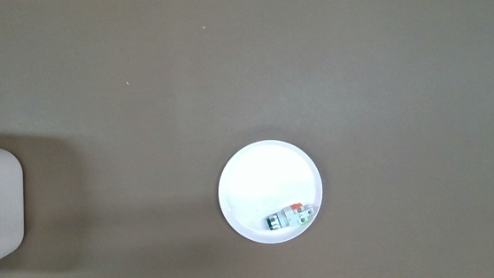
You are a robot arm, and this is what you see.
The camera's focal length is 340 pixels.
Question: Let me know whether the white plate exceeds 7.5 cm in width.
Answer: Yep

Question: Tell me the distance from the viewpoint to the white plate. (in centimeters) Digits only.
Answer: 61.7

